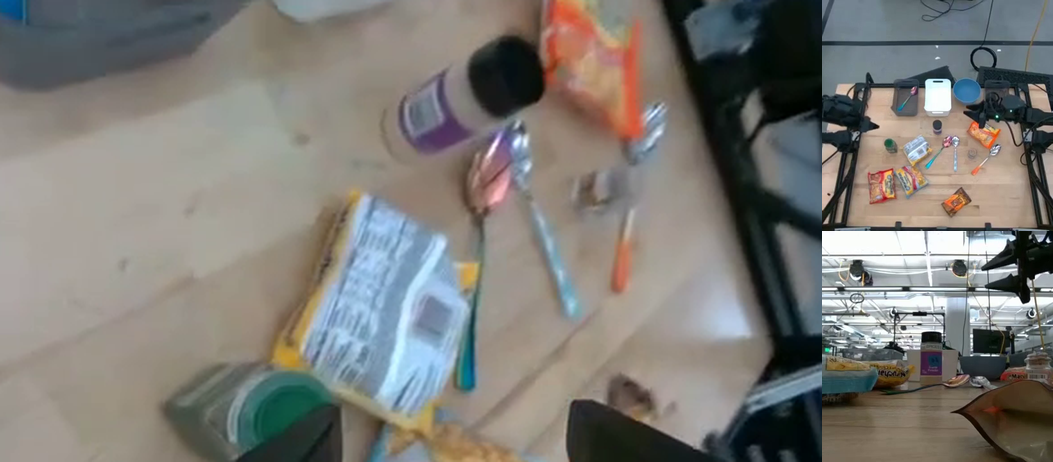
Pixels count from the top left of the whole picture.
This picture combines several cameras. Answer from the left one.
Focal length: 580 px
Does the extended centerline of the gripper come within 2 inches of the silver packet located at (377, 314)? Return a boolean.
false
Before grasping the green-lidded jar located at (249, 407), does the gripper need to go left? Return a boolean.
true
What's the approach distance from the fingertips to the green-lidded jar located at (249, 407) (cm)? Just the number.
10.7
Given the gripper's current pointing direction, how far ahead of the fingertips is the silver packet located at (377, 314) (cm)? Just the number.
23.0
